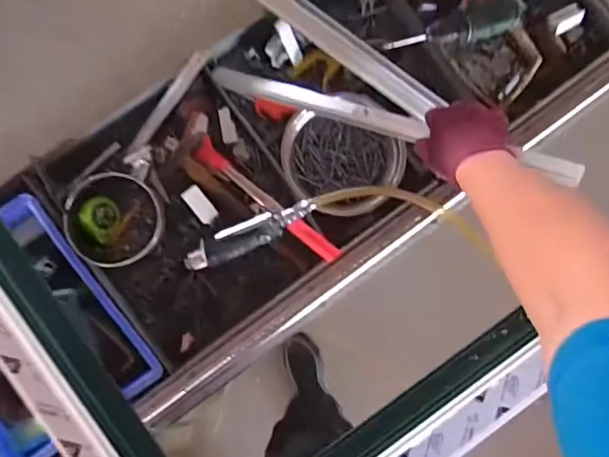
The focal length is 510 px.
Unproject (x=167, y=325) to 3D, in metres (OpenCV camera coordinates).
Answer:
(-0.234, 0.166, 0.873)

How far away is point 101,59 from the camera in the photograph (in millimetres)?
1476

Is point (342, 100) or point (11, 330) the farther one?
point (342, 100)

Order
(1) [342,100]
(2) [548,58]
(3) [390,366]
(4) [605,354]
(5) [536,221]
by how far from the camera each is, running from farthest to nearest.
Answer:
(3) [390,366], (2) [548,58], (1) [342,100], (5) [536,221], (4) [605,354]

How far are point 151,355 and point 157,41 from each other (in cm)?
108.6

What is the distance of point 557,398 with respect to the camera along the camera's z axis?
11.94 inches

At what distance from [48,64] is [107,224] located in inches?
30.29

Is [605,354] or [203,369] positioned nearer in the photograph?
[605,354]

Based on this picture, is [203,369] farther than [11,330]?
Yes

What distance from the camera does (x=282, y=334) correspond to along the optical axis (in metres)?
0.691

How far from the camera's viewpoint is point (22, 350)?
0.475 metres

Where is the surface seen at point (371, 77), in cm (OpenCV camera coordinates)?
(11.4, -25.8, 87.5)

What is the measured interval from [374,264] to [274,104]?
1.167 feet

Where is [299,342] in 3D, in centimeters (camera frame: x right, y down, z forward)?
(-1.2, 30.5, 137.5)

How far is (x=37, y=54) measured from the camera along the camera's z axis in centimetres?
133.9

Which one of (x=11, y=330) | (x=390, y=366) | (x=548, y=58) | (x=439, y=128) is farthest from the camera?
(x=390, y=366)

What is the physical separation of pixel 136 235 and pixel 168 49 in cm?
91.2

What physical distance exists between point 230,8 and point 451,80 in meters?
0.946

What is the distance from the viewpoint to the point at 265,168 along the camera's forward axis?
897 mm

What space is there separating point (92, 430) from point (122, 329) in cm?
30.7

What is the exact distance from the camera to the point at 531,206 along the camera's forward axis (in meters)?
0.414

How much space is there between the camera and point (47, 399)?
47.4 cm

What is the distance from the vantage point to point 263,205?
850 millimetres
